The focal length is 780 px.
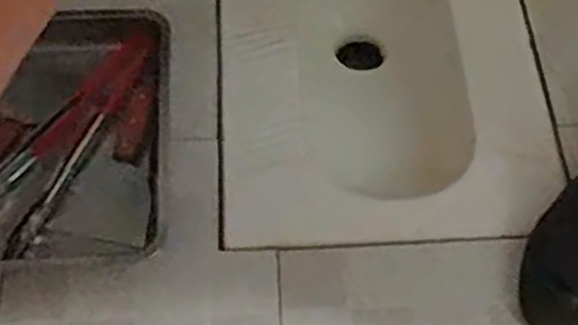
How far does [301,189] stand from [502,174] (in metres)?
0.244

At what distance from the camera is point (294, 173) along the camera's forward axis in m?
0.955

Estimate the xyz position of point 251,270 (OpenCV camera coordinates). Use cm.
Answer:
(-4.1, 12.0, 87.6)

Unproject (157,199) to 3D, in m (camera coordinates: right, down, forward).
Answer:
(-0.150, 0.042, 0.897)

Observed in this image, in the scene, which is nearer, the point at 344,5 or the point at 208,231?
the point at 208,231

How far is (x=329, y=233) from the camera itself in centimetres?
90.7

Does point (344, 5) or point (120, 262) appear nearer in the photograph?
point (120, 262)

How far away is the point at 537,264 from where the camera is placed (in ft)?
2.832

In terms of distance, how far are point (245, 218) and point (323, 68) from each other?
29.9cm

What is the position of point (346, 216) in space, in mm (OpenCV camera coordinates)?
(68, 63, 920)

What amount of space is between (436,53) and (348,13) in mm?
152

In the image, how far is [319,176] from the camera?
954 mm

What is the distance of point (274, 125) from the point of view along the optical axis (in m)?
1.004

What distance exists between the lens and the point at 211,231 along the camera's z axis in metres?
0.894

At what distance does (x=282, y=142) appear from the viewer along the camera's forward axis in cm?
98.6

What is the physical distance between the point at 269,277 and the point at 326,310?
73 mm

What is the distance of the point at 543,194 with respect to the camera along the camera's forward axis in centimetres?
90.6

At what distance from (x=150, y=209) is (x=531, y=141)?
0.467m

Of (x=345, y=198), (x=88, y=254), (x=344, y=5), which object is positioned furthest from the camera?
(x=344, y=5)

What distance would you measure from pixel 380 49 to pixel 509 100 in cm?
23.4

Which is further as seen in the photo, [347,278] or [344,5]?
[344,5]

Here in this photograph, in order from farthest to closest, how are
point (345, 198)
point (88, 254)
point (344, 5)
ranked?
point (344, 5) > point (345, 198) > point (88, 254)

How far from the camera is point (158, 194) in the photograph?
2.945ft
